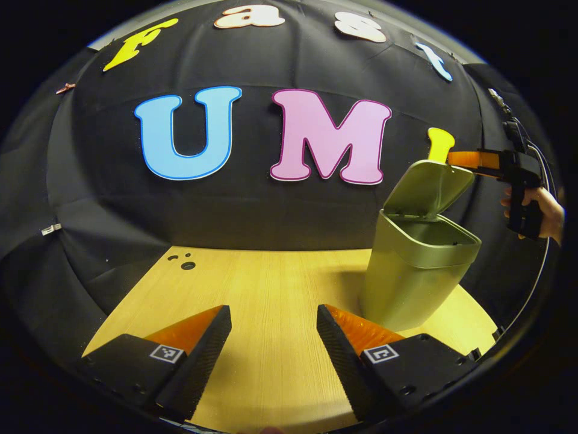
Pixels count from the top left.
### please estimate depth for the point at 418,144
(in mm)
475 mm

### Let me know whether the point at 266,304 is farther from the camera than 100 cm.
nope

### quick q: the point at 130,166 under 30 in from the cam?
yep

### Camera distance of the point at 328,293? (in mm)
512 mm

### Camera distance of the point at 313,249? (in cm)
70.4 cm

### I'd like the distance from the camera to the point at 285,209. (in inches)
23.2 in

